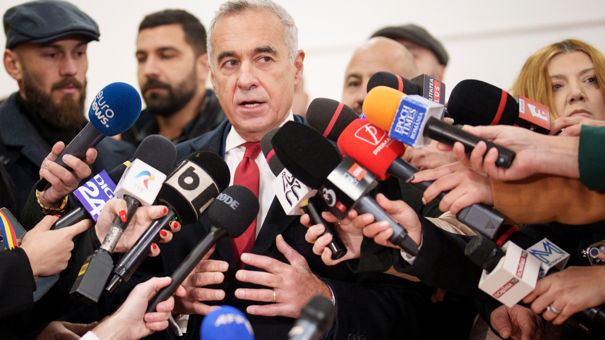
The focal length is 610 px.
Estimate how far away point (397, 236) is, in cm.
77.0
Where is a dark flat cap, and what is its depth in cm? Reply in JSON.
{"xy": [416, 39], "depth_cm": 173.2}
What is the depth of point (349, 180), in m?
0.767
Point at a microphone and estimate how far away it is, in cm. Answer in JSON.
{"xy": [391, 163], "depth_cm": 81.1}
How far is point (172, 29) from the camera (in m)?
1.843
